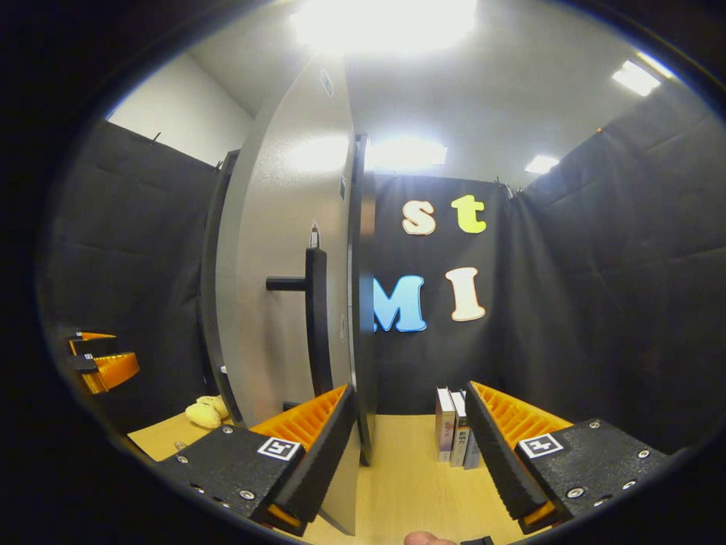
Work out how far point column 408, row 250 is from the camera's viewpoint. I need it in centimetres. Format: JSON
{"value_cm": 89.9}
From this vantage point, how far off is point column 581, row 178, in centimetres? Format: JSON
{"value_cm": 46.8}
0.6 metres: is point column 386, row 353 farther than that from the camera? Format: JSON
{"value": true}
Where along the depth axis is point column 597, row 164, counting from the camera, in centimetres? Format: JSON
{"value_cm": 39.3}
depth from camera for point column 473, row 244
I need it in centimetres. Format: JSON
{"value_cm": 84.9}
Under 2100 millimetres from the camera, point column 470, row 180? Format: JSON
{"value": true}
